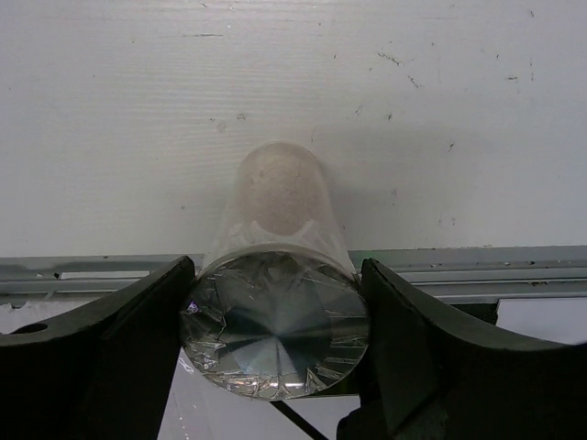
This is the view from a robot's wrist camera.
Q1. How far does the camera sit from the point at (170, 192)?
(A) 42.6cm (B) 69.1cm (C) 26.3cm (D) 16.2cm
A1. C

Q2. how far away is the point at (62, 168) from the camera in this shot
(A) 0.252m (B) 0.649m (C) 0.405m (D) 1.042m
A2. A

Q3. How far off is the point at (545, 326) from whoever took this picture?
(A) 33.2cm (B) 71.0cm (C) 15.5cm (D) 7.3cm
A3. A

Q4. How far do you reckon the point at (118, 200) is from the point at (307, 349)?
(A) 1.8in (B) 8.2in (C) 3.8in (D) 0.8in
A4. B

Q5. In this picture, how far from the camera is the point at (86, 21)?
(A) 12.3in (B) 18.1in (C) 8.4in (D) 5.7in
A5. C

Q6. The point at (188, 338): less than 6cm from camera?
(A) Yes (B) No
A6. B

